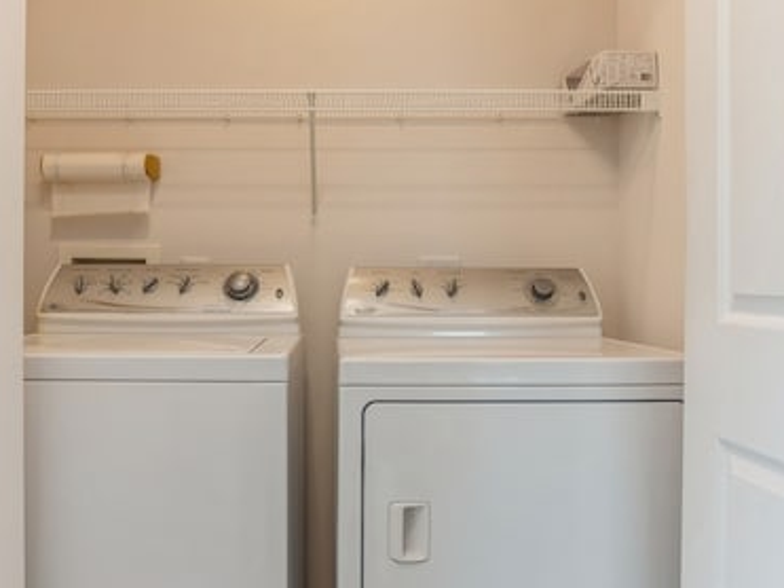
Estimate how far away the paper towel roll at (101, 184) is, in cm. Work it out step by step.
Edges: (41, 177), (161, 177)
Physical span ≈ 36.0 cm
Apparent span = 161 − 41 = 120 px
Focal length ≈ 740 px
Depth = focal length × physical span ÷ apparent span = 740 × 36.0 ÷ 120 = 222.0 cm
